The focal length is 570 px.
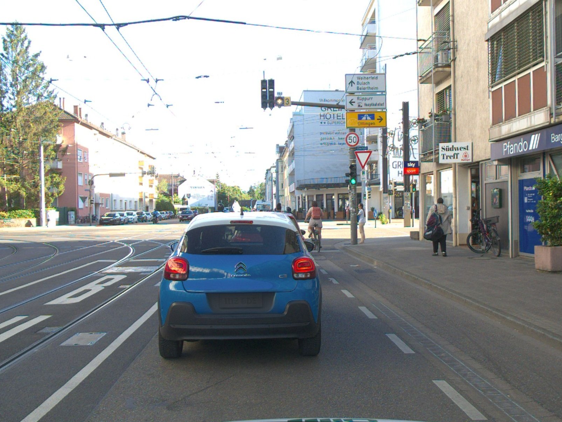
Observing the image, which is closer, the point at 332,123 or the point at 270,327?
the point at 270,327

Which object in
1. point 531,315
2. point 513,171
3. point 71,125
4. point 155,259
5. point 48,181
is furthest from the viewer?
point 71,125

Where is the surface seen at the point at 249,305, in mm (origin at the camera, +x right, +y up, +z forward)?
(-301, -873, 5519)

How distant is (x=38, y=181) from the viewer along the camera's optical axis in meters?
59.6

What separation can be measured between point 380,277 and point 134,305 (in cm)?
581

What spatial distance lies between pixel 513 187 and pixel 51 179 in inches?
2197

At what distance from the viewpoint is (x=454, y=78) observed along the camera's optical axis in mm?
18761

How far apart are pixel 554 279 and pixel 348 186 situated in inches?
2188

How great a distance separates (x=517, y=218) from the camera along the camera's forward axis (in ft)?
47.8

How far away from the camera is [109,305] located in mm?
9277

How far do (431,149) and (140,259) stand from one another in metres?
10.5

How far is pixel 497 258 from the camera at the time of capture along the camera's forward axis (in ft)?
46.8

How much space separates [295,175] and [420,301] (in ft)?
213

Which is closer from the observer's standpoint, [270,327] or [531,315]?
[270,327]

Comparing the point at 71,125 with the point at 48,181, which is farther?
the point at 71,125

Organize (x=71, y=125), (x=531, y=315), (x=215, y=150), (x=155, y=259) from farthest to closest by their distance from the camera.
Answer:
(x=71, y=125), (x=215, y=150), (x=155, y=259), (x=531, y=315)

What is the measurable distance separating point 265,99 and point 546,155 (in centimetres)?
1241

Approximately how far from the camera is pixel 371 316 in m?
8.20

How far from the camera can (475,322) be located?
769 cm

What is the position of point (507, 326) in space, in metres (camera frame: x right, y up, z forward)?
(2.95, -1.44, 7.28)

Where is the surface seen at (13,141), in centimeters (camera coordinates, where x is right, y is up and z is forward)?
(-2700, 674, 5845)

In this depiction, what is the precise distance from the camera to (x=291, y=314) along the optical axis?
5.52 meters

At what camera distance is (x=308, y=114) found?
73843 millimetres
